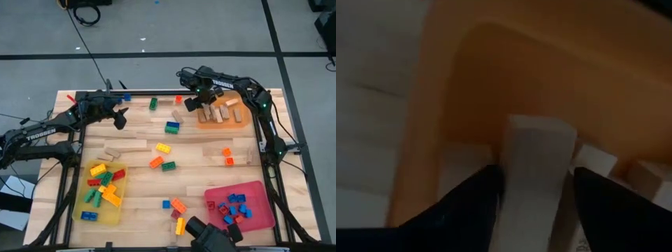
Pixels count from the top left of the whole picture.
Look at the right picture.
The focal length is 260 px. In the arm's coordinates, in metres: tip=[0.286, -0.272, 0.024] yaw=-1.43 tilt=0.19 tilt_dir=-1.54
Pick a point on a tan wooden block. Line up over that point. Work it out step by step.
Tan wooden block: pixel (532, 166)
Going straight down, the gripper lands at: (539, 175)
Gap right in the image ≈ -0.004 m
Gap up in the image ≈ 0.008 m
Image right, in the arm's axes = (cos(yaw), sin(yaw)) = (cos(-1.43), sin(-1.43)) = (0.140, -0.990)
Image up, in the arm's axes = (-sin(yaw), cos(yaw)) = (0.990, 0.140)
Move = gap right · image right + gap up · image up = -0.004 · (0.140, -0.990) + 0.008 · (0.990, 0.140) = (0.007, 0.005) m
New position = tip + move = (0.286, -0.272) + (0.007, 0.005) = (0.293, -0.267) m
Length of the move = √(0.007² + 0.005²) = 0.009 m
Lined up already (within 0.02 m)? 0.009 < 0.02, so yes
